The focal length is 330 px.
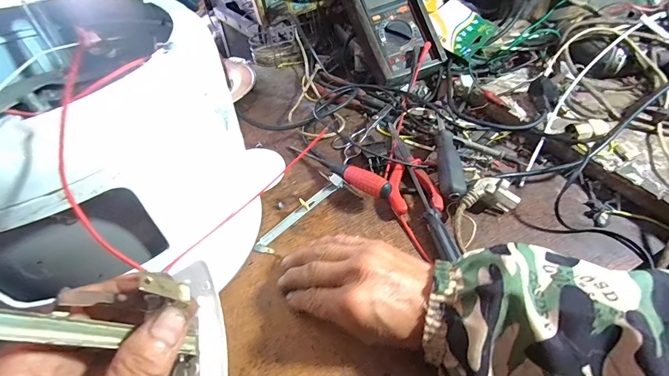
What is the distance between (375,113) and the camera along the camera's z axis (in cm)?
49.1

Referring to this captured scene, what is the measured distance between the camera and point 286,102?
53.8 cm

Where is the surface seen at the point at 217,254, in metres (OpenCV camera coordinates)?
(-0.119, 0.067, 0.338)

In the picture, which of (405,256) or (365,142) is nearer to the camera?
(405,256)

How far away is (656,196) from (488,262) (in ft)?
0.79

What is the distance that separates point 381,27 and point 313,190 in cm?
29.9

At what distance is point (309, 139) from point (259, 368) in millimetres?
293

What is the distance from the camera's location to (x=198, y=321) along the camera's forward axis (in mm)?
208

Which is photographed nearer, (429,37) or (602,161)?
(602,161)

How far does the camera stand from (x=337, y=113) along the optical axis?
1.662 feet

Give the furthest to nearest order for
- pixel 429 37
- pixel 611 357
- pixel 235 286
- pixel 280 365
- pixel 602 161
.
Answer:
pixel 429 37 > pixel 602 161 > pixel 235 286 > pixel 280 365 > pixel 611 357

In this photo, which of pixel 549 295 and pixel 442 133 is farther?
pixel 442 133

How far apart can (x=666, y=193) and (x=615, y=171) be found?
0.05 m

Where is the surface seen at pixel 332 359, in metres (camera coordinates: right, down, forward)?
(-0.002, 0.142, 0.276)

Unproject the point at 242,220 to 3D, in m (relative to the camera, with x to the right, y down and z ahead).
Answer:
(-0.103, 0.037, 0.373)

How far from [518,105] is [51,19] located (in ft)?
1.76

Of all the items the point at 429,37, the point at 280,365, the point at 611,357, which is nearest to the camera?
the point at 611,357

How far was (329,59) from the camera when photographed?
58.6 centimetres

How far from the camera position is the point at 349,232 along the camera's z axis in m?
0.36

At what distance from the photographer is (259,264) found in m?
0.34

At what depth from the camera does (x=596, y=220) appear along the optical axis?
1.169ft

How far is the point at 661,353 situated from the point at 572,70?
1.349 feet

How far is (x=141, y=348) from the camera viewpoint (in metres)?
0.16
